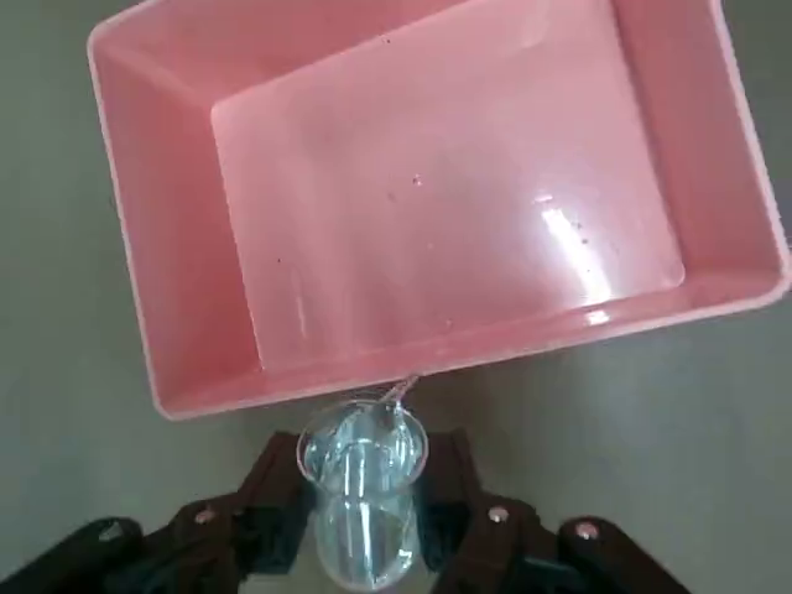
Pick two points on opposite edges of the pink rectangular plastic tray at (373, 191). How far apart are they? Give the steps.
Actual size: about 31.8 cm
Edge pixels: (122, 218), (745, 101)
Apparent size = sqrt((745 - 122)^2 + (218 - 101)^2) = 634 px
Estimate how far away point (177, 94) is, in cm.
34.5
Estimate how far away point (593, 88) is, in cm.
30.2
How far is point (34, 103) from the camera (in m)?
0.431
